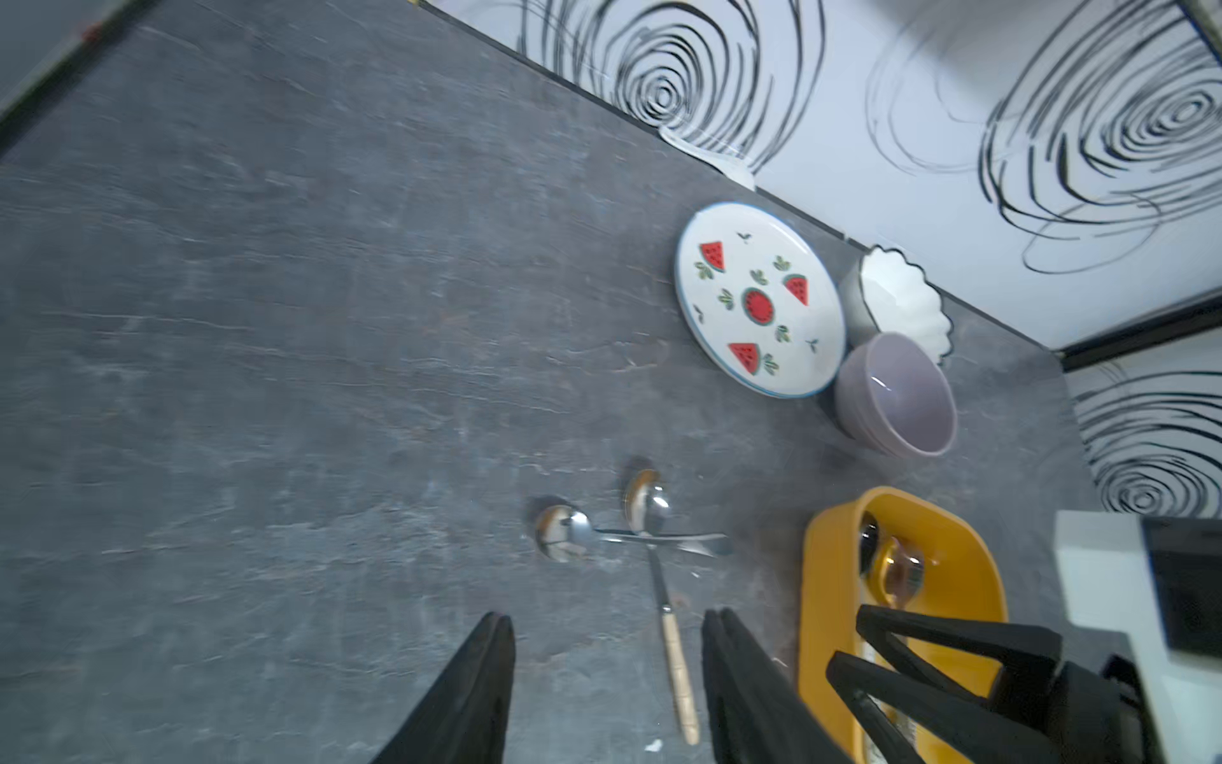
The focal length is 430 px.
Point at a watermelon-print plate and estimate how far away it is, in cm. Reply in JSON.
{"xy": [757, 290], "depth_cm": 44.4}
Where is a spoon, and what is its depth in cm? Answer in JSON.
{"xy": [566, 537], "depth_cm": 30.0}
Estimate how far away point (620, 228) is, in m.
0.414
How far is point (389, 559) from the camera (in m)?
0.260
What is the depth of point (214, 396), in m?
0.255
